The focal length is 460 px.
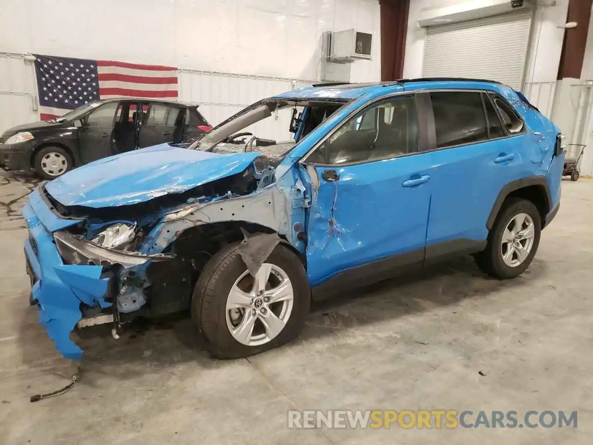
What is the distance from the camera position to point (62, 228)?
7.70 feet

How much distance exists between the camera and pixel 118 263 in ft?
7.47

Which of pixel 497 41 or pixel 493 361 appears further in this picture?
pixel 497 41

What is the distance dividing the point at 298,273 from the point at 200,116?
20.4 ft

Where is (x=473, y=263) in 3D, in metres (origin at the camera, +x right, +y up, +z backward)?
(1.74, -0.41, -4.49)

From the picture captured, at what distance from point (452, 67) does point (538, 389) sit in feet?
37.2

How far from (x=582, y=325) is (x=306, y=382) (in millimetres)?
2151

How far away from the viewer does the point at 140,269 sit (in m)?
2.40

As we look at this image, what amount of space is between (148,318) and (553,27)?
35.3 ft

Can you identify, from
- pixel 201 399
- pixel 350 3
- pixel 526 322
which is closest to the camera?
pixel 201 399

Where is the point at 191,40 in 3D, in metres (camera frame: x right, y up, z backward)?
(-2.36, 4.10, -10.28)

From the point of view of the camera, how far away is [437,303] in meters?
3.59

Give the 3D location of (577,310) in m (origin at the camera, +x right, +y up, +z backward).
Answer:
(2.17, -0.68, -3.53)

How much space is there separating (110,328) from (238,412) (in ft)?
4.19

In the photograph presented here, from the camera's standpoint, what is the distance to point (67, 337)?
2.29 metres

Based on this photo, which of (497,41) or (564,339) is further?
(497,41)

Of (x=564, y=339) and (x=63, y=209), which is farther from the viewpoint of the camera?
(x=564, y=339)

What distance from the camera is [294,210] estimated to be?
2701 millimetres

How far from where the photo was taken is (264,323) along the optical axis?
2.70 metres

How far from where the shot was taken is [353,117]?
2.95 metres

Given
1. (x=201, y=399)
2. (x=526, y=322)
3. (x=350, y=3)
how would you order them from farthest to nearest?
(x=350, y=3)
(x=526, y=322)
(x=201, y=399)

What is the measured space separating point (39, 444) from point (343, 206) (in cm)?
195

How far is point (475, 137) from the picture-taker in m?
3.45
